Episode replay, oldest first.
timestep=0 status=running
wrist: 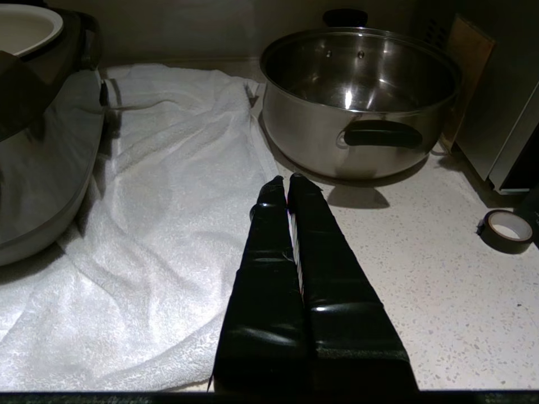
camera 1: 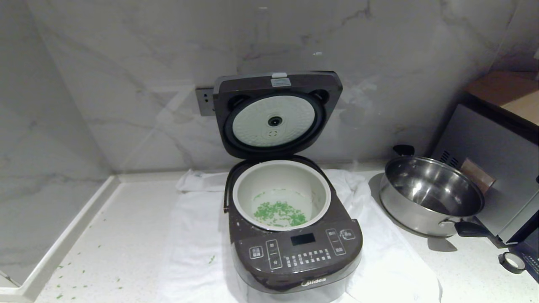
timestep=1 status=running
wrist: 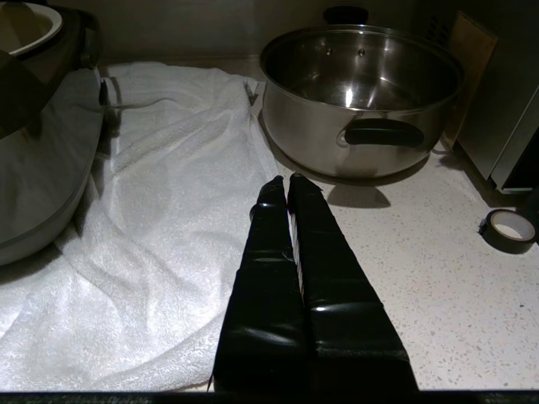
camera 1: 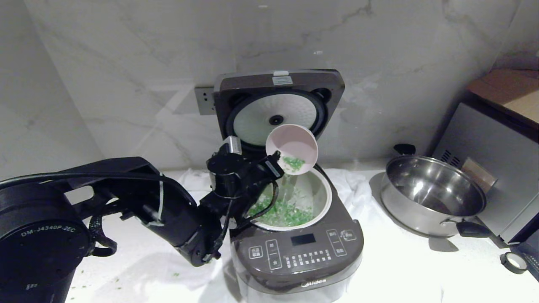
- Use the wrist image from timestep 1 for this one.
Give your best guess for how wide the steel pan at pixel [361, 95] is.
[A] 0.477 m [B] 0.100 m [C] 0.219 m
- C
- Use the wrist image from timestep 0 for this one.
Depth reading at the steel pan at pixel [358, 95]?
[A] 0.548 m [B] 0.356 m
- A
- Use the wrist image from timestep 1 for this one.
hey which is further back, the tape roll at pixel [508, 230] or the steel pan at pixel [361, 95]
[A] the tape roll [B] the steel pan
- B
